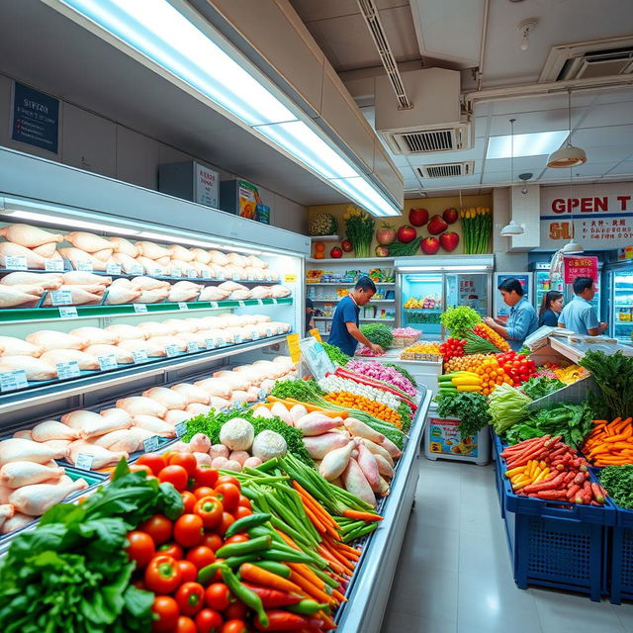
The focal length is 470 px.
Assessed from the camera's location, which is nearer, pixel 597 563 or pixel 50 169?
pixel 50 169

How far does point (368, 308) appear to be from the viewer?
366 inches

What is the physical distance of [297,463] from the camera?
7.00 ft

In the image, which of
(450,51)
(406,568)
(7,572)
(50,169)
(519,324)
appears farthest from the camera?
(519,324)

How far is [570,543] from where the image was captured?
3020 millimetres

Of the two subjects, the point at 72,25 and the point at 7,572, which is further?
the point at 72,25

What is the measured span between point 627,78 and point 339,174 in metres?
2.81

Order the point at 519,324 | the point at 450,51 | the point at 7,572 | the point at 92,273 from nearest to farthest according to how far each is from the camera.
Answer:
1. the point at 7,572
2. the point at 92,273
3. the point at 450,51
4. the point at 519,324

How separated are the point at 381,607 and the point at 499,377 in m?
3.34

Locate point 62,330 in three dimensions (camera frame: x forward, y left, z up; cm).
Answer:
(312, 168, -10)

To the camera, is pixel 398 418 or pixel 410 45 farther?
pixel 410 45

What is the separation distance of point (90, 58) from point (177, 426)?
2.85 metres

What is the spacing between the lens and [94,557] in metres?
1.04

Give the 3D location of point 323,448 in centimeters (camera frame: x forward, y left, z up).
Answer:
(243, -4, -68)

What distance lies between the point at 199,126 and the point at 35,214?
10.8ft

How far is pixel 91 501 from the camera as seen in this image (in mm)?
1152

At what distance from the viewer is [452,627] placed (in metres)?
2.71

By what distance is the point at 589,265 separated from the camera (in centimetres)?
878

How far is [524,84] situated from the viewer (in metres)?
4.58

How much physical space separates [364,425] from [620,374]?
6.83 ft

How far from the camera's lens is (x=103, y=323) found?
11.0 feet

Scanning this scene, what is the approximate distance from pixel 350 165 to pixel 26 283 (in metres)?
2.45

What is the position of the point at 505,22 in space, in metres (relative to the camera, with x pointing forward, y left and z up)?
(3.55, -1.43, 2.22)
